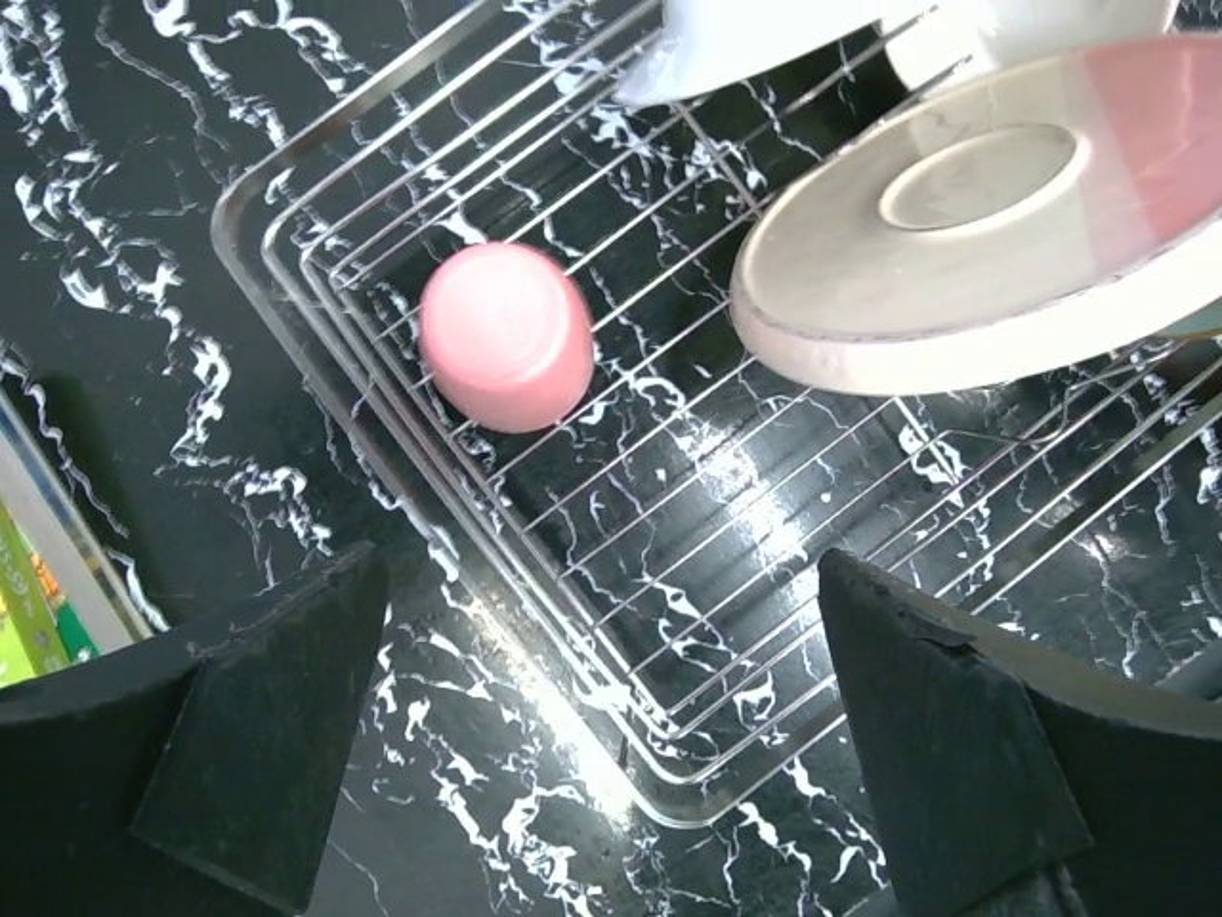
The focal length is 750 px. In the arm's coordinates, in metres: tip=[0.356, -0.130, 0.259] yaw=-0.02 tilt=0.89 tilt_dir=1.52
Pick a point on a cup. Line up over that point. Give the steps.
Cup: pixel (506, 335)
Going straight down, the gripper lands at: (585, 512)
Error right in the picture: about -0.031 m
Error up in the picture: about 0.067 m
Picture right, in the arm's axes = (cos(yaw), sin(yaw)) = (cos(-0.02), sin(-0.02)) = (1.000, -0.020)
Picture up, in the arm's axes = (-sin(yaw), cos(yaw)) = (0.020, 1.000)
Move = error right * picture right + error up * picture up = -0.031 * (1.000, -0.020) + 0.067 * (0.020, 1.000) = (-0.030, 0.068) m
Target = tip + move = (0.356, -0.130) + (-0.030, 0.068) = (0.326, -0.062) m
Distance to move = sqrt((-0.030)^2 + 0.068^2) = 0.074 m
Lined up already (within 0.02 m)? 0.074 >= 0.02, so no
